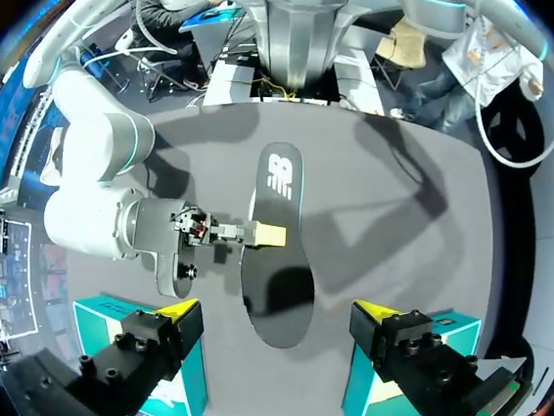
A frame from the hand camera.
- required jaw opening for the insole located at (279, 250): 6.8cm.
